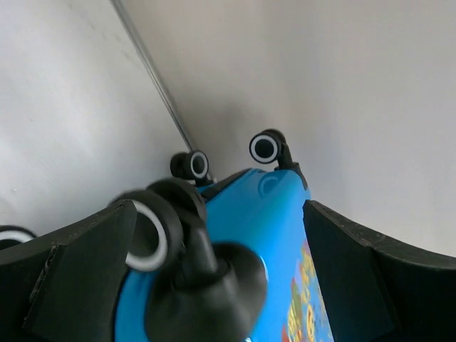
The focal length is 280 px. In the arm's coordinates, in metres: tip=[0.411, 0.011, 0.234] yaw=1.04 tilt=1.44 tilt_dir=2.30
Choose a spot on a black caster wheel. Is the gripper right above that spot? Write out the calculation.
Black caster wheel: pixel (190, 167)
Spot straight below the gripper: (170, 210)
Gap right in the picture: about 0.237 m
Gap up in the picture: about 0.135 m
Picture right, in the arm's axes = (cos(yaw), sin(yaw)) = (cos(1.04), sin(1.04)) = (0.506, 0.862)
Picture up, in the arm's axes = (-sin(yaw), cos(yaw)) = (-0.862, 0.506)
Move = gap right * picture right + gap up * picture up = 0.237 * (0.506, 0.862) + 0.135 * (-0.862, 0.506) = (0.004, 0.273) m
Goal = tip + move = (0.411, 0.011) + (0.004, 0.273) = (0.415, 0.284) m
Length of the move = sqrt(0.004^2 + 0.273^2) = 0.273 m
Lined up (within 0.02 m)? 0.273 >= 0.02, so no
